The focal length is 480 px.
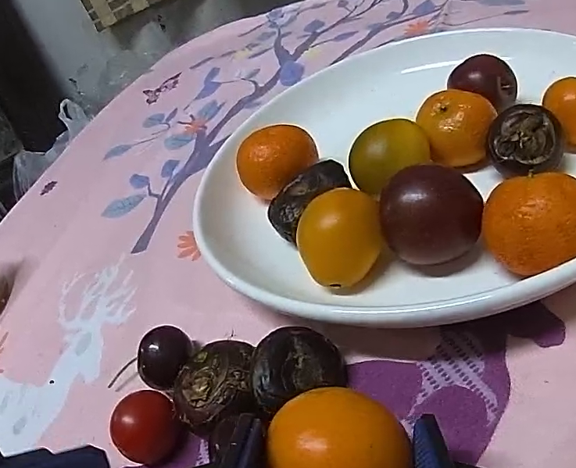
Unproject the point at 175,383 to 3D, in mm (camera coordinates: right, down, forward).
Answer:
(-48, 61, 192)

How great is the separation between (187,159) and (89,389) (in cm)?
21.6

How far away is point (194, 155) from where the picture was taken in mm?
397

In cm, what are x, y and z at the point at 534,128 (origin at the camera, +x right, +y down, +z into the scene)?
(10.8, -5.1, 19.3)

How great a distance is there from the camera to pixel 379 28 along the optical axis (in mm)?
446

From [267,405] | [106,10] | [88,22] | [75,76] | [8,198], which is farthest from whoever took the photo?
[8,198]

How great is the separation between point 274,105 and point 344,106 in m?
0.048

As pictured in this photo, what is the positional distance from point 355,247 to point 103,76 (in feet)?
4.182

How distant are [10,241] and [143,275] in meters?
0.288

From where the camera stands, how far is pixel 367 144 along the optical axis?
0.221 m

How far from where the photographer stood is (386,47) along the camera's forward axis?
33.1 centimetres

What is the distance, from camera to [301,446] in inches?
4.13

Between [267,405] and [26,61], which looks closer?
[267,405]

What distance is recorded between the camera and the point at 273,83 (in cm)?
45.8

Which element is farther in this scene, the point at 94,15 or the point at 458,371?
the point at 94,15

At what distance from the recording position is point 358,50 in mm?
428

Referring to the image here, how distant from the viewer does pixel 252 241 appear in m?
0.247

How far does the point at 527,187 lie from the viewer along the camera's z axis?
0.151 metres

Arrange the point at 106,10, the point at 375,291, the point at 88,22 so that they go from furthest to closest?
the point at 88,22 > the point at 106,10 > the point at 375,291

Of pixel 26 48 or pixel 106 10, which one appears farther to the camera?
pixel 26 48

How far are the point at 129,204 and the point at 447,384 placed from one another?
1.019 ft

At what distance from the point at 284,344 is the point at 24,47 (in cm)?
172.5

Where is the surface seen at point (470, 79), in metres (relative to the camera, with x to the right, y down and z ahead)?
(0.096, -0.087, 0.240)
